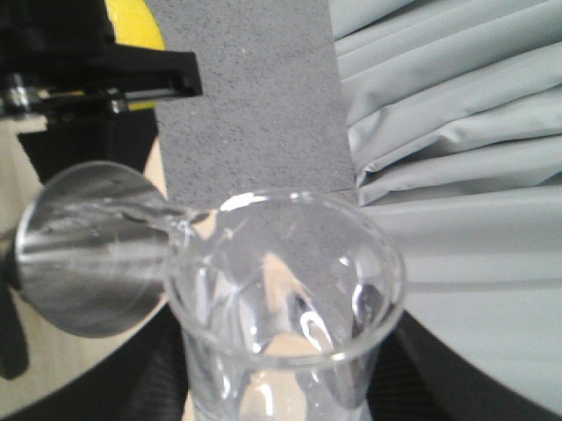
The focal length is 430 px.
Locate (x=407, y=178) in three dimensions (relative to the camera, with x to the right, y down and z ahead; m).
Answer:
(0.149, -0.028, 0.524)

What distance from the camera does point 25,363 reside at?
14.5cm

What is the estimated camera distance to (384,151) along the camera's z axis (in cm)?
54.3

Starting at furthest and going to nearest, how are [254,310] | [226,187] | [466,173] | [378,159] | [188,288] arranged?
[378,159] → [466,173] → [226,187] → [254,310] → [188,288]

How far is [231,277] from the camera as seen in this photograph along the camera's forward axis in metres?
0.118

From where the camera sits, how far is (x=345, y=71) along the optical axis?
1.884 feet

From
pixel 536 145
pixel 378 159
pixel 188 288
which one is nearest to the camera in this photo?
pixel 188 288

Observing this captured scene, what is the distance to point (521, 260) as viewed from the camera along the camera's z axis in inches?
19.55

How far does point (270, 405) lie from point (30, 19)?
0.103 m

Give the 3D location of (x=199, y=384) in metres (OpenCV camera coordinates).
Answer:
(-0.020, 0.044, 0.104)

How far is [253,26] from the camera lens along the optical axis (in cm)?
44.1

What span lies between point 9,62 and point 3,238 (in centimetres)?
7.1

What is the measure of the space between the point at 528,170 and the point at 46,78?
0.458 metres

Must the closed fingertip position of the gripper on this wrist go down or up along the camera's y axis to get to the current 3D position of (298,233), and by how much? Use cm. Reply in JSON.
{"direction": "up", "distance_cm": 2.1}

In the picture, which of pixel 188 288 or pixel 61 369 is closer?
pixel 188 288

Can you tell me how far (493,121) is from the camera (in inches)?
17.85

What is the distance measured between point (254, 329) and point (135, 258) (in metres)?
0.040

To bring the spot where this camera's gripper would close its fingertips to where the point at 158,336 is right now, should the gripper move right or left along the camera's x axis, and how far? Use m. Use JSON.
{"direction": "left", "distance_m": 0.026}

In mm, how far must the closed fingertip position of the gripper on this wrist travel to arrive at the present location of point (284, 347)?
17

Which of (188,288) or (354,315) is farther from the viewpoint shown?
(354,315)

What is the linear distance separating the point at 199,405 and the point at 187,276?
36mm

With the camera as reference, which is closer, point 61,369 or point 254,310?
point 254,310

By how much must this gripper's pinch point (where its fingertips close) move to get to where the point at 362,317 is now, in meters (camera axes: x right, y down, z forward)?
(0.019, -0.002, -0.006)

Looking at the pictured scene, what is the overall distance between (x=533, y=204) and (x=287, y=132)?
0.267 meters

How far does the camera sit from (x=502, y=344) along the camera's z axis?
51.0cm

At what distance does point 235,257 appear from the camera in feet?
0.377

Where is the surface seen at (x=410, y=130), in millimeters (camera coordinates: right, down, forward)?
(151, -85, 516)
